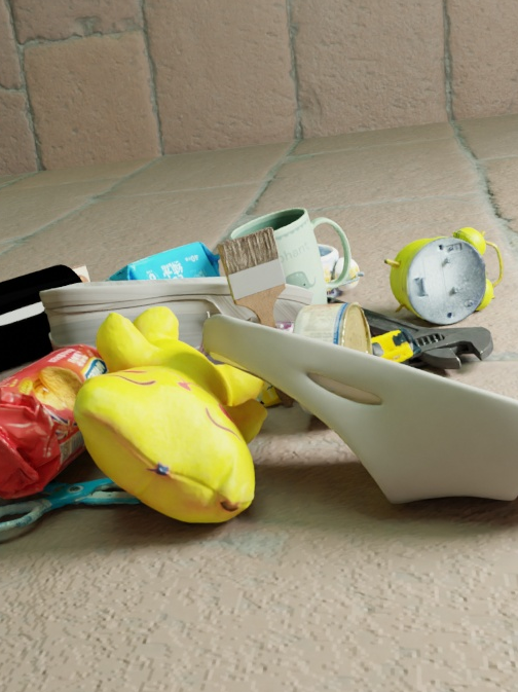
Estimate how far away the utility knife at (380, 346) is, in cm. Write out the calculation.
Opposite edges: (258, 397), (413, 344)
True span parallel to the image plane ≈ 13.4 cm
Apparent span = √((413 - 258)² + (397 - 344)²) = 164 px
Focal length ≈ 940 px
Distance from the camera = focal length · true span / apparent span = 940 · 13.4 / 164 = 76.8 cm
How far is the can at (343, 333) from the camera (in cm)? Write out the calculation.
Opposite edges: (350, 303), (350, 400)
True span parallel to the image plane ≈ 7.4 cm
Apparent span = 400 - 303 = 97 px
Distance from the camera = focal length · true span / apparent span = 940 · 7.4 / 97 = 71.7 cm
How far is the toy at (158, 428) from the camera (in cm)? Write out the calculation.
Opposite edges: (170, 310), (170, 518)
True span parallel to the image plane ≈ 14.2 cm
Apparent span = 518 - 310 = 208 px
Distance from the camera = focal length · true span / apparent span = 940 · 14.2 / 208 = 64.2 cm
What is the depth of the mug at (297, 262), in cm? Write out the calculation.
Opposite edges: (257, 217), (345, 283)
True span parallel to the image plane ≈ 11.2 cm
Apparent span = √((345 - 257)² + (283 - 217)²) = 110 px
Distance from the camera = focal length · true span / apparent span = 940 · 11.2 / 110 = 95.7 cm
